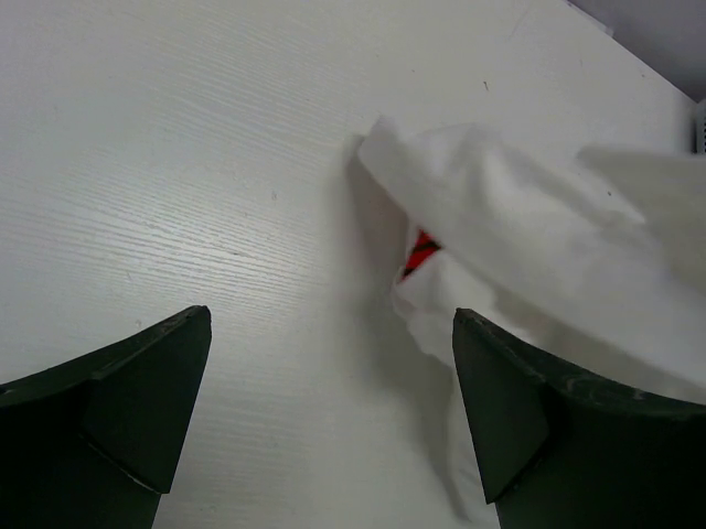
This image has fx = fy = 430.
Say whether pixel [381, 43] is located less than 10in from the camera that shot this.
no
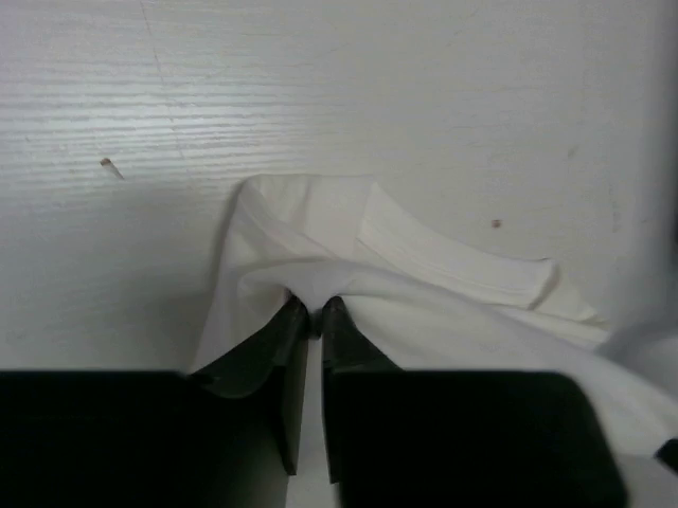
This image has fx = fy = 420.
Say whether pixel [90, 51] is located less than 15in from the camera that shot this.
yes
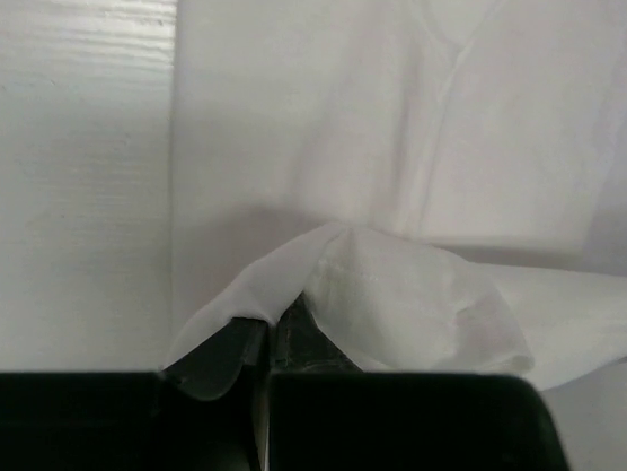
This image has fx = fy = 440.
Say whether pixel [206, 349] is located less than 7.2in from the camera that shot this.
yes
